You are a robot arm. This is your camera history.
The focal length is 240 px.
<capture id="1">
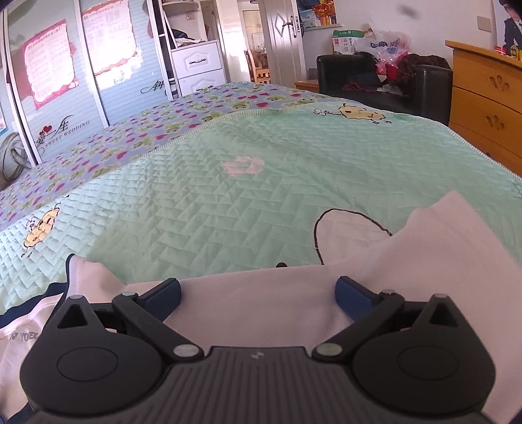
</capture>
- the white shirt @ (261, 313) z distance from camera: 13 centimeters.
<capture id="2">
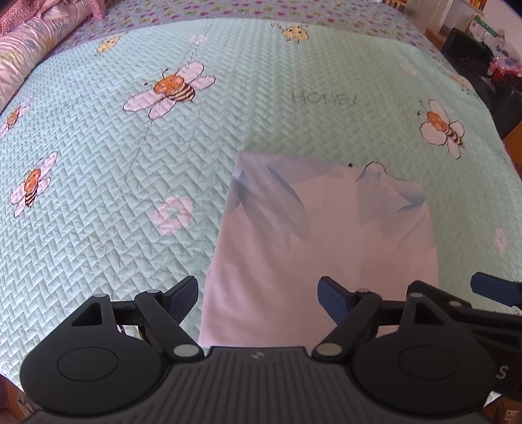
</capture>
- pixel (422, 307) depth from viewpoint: 8 centimeters.
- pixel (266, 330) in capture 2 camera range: 23 centimeters.
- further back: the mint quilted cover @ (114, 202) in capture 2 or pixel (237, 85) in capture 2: Pixel (237, 85) in capture 2.
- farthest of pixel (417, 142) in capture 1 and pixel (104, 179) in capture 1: Pixel (104, 179) in capture 1.
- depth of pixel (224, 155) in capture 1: 30 centimeters.
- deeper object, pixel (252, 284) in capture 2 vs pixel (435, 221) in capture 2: Pixel (435, 221) in capture 2.
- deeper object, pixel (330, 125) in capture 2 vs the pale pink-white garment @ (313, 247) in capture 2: Pixel (330, 125) in capture 2.
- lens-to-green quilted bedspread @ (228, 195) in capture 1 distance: 23 centimeters.
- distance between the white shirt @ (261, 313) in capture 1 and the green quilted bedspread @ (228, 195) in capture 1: 13 centimeters.
